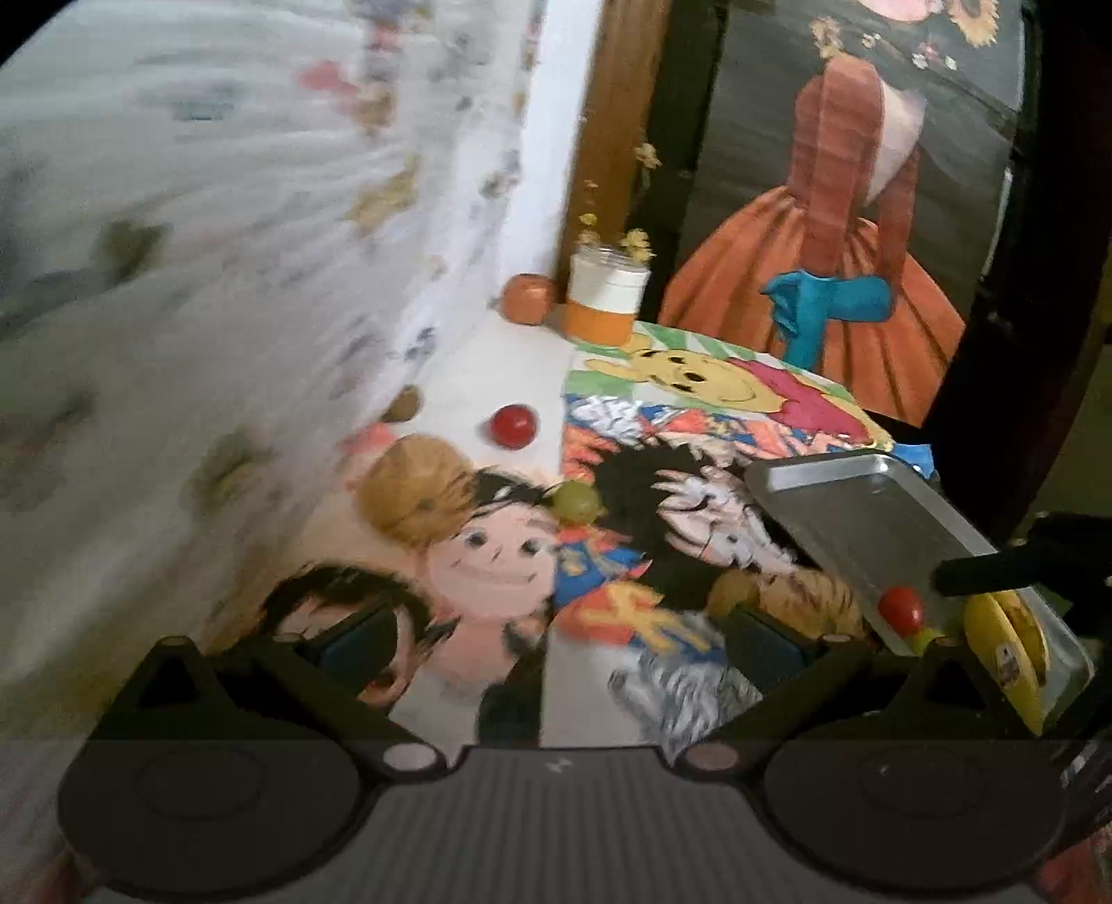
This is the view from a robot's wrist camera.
1. How much jaw opening does the red fruit @ 515,422 require? (in cm) Reply in plain English.
The estimated width of the red fruit @ 515,422 is 3.1cm.
